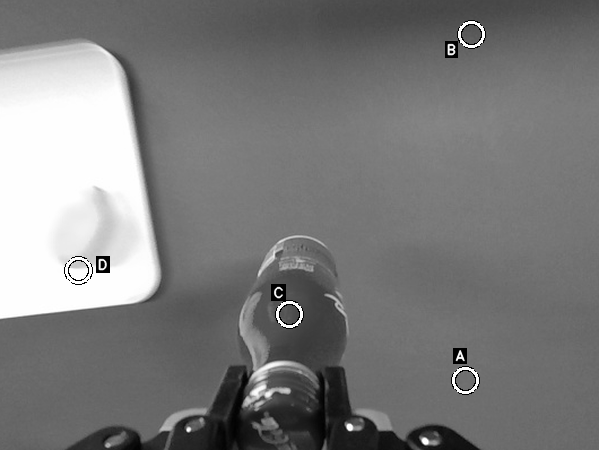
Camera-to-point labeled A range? approx. 0.470 metres
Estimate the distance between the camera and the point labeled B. approx. 0.432 metres
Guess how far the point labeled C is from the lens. approx. 0.170 metres
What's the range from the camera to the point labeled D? approx. 0.472 metres
